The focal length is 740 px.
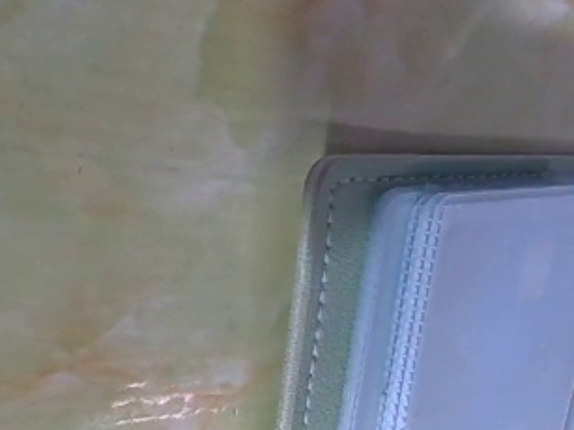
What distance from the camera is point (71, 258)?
9.5 centimetres

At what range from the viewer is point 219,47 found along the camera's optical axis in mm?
99

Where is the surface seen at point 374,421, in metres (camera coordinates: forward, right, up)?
(0.121, 0.015, -0.035)

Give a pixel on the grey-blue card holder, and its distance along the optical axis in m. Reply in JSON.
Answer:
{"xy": [535, 350], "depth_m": 0.142}

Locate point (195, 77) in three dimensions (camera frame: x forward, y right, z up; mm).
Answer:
(99, -12, 18)

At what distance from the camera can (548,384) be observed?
148 mm

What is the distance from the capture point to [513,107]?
136mm

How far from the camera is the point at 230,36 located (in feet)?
0.33

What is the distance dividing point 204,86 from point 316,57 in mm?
19

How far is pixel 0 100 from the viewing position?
8.5 cm

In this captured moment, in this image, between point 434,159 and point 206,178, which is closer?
point 206,178

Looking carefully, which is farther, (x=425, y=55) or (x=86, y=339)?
(x=425, y=55)

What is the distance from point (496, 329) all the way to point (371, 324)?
3.1 cm

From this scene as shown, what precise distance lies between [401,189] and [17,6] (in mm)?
59

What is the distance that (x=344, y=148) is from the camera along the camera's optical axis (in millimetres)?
116

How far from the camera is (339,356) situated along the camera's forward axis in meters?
0.12

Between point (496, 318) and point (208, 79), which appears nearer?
point (208, 79)

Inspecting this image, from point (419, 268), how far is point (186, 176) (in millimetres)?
40
